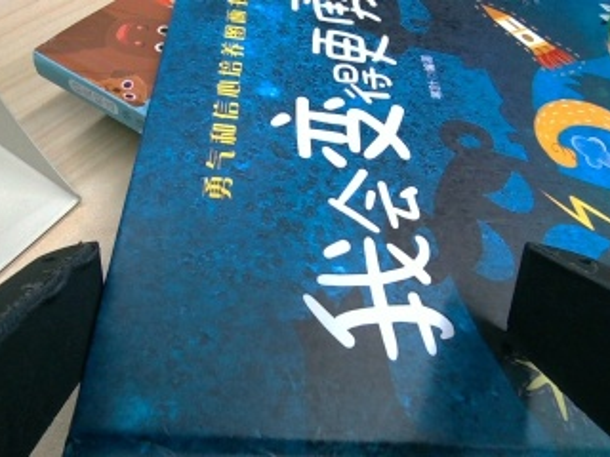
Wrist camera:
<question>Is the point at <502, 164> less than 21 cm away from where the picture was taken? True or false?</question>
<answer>True</answer>
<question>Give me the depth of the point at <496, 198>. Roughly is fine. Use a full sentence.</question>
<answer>The z-distance from the camera to the point at <496, 198> is 11 cm.</answer>
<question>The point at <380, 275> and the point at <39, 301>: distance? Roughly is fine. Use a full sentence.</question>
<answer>The segment joining the point at <380, 275> and the point at <39, 301> has a length of 6 cm.</answer>
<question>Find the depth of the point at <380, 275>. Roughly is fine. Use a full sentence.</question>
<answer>In camera coordinates, the point at <380, 275> has a depth of 9 cm.</answer>
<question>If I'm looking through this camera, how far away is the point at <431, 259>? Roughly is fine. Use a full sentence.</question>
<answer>In this image, the depth of the point at <431, 259> is roughly 10 cm.</answer>
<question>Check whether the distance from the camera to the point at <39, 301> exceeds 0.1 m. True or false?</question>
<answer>False</answer>
